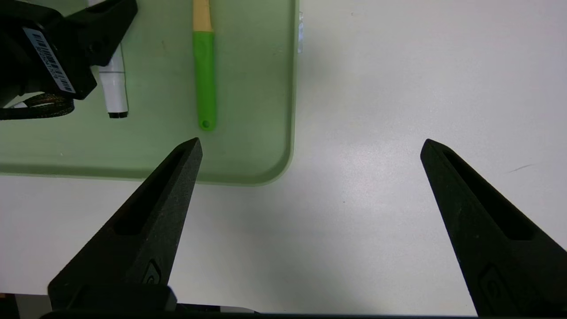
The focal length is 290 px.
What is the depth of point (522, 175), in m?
0.249
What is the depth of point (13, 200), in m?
0.276
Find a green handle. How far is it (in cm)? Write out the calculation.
Location: (203, 38)
Endpoints: (203, 32), (206, 130)
Size in pixels = √((206 - 203)² + (130 - 32)²) = 98 px
Physical size ≈ 7.6 cm
Distance = focal length · physical size / size in pixels = 290 · 7.6 / 98 = 22.5 cm
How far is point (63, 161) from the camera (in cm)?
26.2
